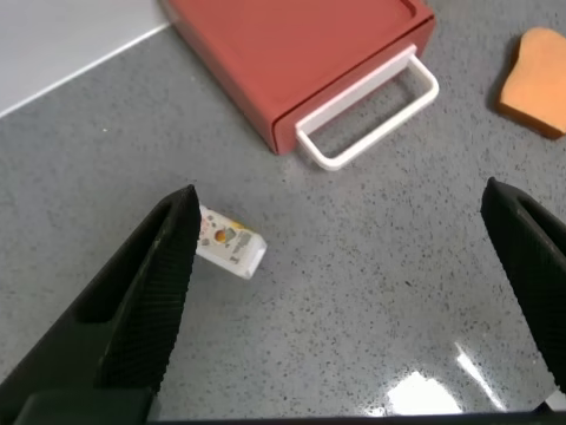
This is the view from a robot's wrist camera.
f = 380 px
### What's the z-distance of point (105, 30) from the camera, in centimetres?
I'd estimate 42.7 centimetres.

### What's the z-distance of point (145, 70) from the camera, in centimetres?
I'd estimate 44.8 centimetres.

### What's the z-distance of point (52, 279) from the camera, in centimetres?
I'd estimate 39.2 centimetres.

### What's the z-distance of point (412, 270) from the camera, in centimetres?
I'd estimate 36.8 centimetres.

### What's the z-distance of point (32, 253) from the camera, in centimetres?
I'd estimate 40.0 centimetres.

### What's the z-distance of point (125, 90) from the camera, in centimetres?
I'd estimate 44.2 centimetres.

